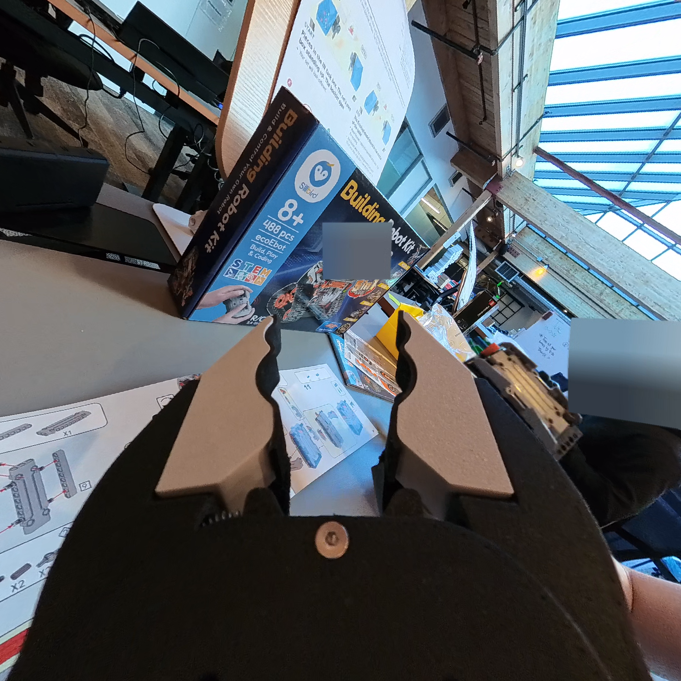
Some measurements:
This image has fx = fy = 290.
What's the straight distance from the surface at (537, 105) over to the surface at (434, 375)?
Somewhere around 663.4 centimetres.
What's the straight distance from the surface at (220, 208) over to the surface at (583, 88)?
Somewhere around 677.5 centimetres.
What's the straight distance from the surface at (97, 108) over to the surface at (24, 326)?
Somewhere around 351.7 centimetres.
What depth does the camera see the surface at (537, 105) at?
The camera is 456.9 centimetres from the surface at (537, 105).
Nearer to camera: the surface at (434, 375), or the surface at (220, 208)?
The surface at (434, 375), it seems.
